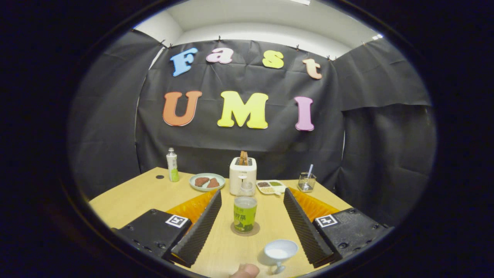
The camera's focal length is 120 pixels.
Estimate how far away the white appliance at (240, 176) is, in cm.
52.0
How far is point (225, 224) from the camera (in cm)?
31.1
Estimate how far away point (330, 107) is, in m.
0.87
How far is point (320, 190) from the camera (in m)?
0.55
